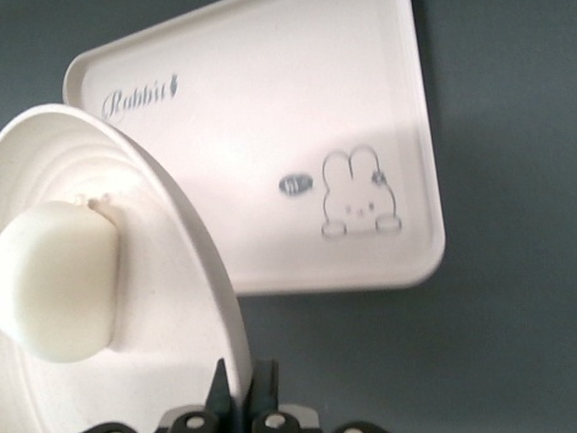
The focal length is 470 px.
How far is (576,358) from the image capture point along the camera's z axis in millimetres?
316

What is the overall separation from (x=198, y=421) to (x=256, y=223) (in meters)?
0.267

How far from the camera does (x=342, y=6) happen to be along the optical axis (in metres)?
0.325

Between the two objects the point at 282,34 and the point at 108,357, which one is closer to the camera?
the point at 108,357

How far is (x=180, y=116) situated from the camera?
0.390 metres

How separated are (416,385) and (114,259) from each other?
264mm

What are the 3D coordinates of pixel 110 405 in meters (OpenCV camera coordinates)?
(-0.080, 0.085, 0.207)

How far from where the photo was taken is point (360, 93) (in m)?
0.332

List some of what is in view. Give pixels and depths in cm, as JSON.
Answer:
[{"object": "bun", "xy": [55, 280], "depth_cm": 17.7}, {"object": "tray", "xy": [278, 141], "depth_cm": 36.2}]

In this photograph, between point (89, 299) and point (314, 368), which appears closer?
point (89, 299)

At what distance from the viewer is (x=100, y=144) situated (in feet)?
0.627

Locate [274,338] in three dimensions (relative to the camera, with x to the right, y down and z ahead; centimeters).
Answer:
(-1.2, 10.3, 39.9)

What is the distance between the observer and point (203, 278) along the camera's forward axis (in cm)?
14.1

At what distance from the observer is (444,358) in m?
0.349

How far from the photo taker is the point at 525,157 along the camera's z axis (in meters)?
0.304

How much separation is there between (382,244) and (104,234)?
0.213m

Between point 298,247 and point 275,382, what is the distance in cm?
23.0

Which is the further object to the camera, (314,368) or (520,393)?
(314,368)
